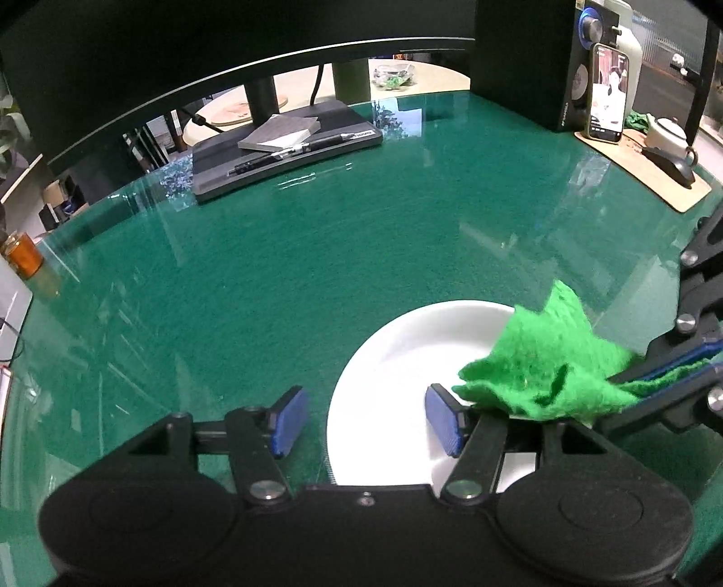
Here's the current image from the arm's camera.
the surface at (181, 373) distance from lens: 19 cm
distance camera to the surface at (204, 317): 22 cm
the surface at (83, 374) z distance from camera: 20 cm
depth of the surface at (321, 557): 4 cm
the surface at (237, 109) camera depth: 64 cm
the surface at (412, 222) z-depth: 27 cm
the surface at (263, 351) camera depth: 20 cm
